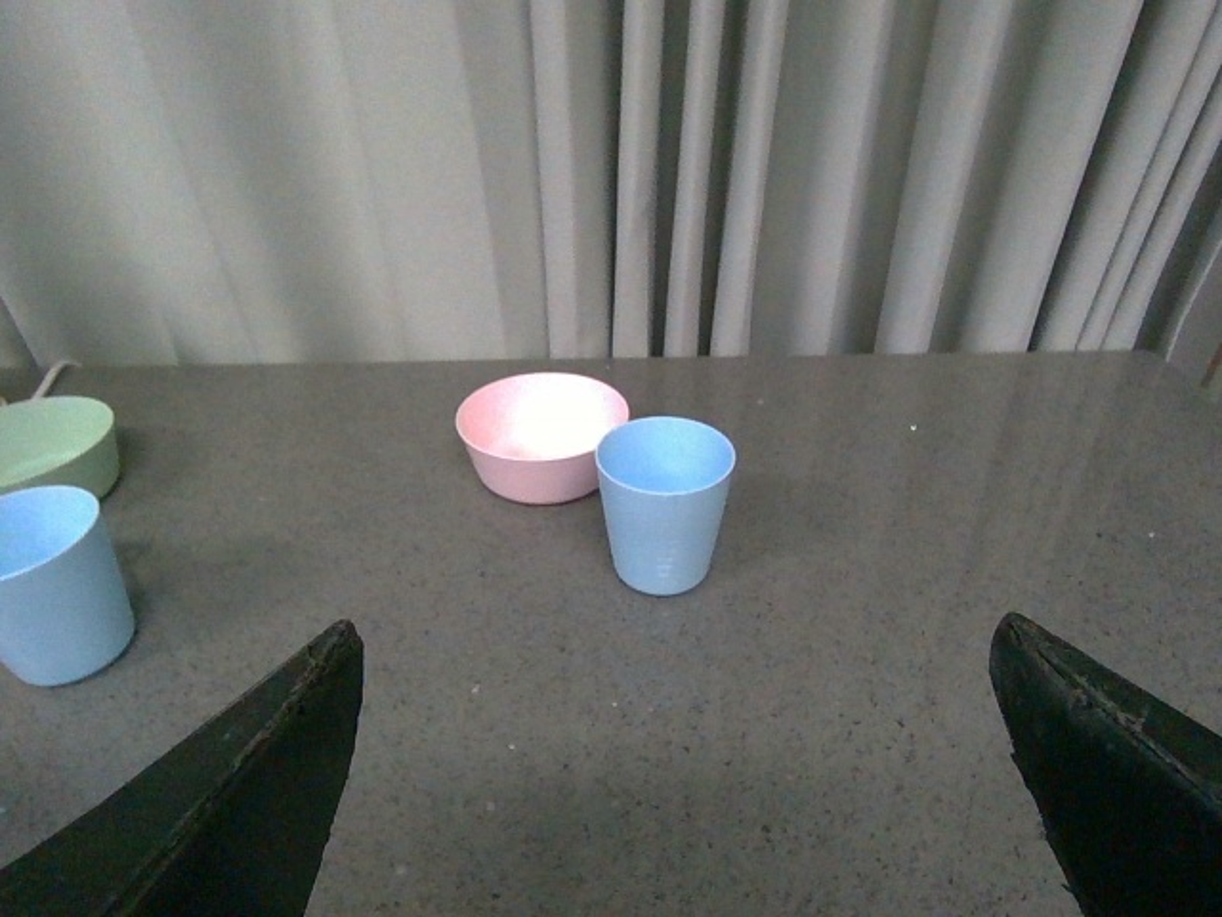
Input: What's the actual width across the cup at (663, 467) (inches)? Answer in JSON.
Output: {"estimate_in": 2.5}
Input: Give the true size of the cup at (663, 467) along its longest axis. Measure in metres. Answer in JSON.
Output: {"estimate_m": 0.104}
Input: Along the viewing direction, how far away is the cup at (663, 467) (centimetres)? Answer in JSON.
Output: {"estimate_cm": 45.5}
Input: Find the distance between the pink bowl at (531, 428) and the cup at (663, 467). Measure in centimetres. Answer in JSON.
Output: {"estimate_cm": 15.5}
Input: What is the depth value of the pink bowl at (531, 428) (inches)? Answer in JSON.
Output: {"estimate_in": 22.7}
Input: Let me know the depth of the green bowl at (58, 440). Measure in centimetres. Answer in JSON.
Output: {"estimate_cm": 55.7}
